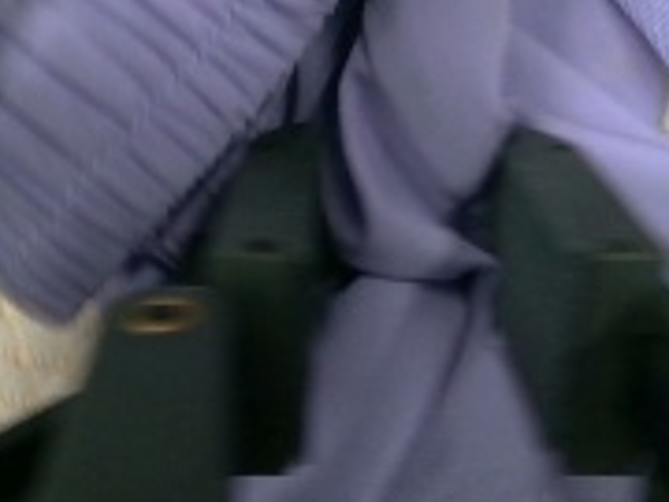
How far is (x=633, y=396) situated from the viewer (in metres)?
0.077

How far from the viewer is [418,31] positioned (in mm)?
95

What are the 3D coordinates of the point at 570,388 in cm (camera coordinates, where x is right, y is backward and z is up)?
(2.3, -7.8, -1.3)

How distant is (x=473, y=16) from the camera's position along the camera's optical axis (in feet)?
0.316

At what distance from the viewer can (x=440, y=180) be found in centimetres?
9.6

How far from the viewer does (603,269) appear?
2.85 inches

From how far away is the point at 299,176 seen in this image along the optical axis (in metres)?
0.090

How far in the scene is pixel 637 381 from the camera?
0.252ft

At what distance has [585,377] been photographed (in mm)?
77

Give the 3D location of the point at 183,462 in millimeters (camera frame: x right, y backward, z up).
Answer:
(-10, -56, -14)

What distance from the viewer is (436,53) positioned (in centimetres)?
9.6

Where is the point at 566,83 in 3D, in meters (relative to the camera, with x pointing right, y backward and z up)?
(0.031, -0.106, 0.022)
